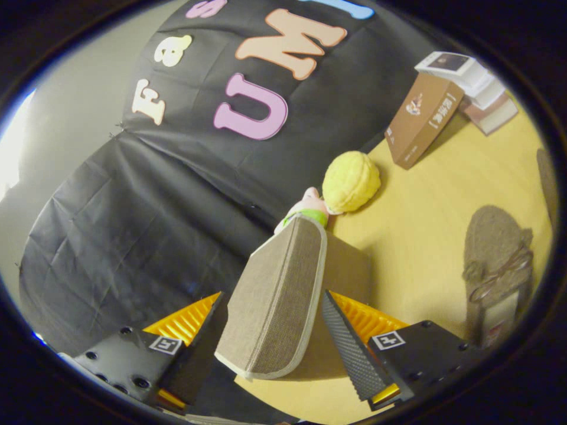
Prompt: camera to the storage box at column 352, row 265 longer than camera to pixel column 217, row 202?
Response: No

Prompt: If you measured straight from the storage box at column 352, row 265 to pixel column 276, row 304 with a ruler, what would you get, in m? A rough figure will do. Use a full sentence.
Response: Measured point to point, the storage box at column 352, row 265 and pixel column 276, row 304 are 0.15 metres apart.

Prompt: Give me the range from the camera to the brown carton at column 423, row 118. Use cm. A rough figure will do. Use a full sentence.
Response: In this image, the depth of the brown carton at column 423, row 118 is roughly 26 centimetres.

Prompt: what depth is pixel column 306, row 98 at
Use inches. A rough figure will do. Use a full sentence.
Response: In camera coordinates, pixel column 306, row 98 has a depth of 24 inches.

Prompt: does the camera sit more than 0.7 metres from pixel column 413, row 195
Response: No

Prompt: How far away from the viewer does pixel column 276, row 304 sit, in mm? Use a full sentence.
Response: Pixel column 276, row 304 is at a depth of 175 millimetres.

